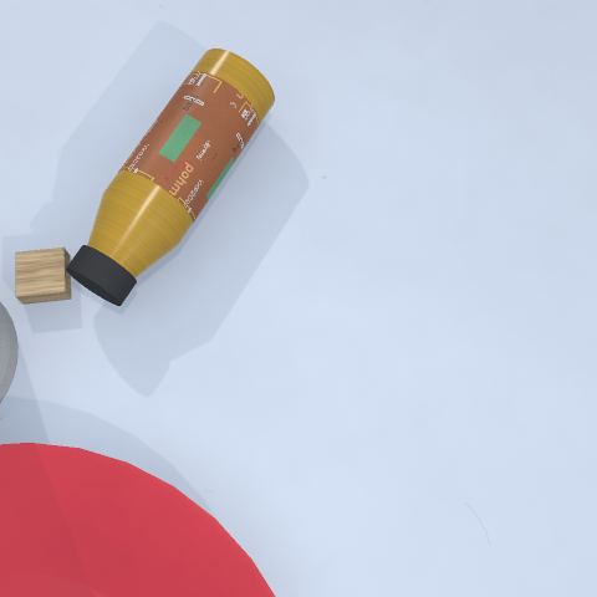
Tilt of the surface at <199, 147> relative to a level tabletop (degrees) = 29
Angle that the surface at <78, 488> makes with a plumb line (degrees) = 66
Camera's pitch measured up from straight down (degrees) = 18
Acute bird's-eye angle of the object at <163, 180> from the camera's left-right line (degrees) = 60
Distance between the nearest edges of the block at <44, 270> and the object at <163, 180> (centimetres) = 0.5
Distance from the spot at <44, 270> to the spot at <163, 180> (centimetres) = 7.4
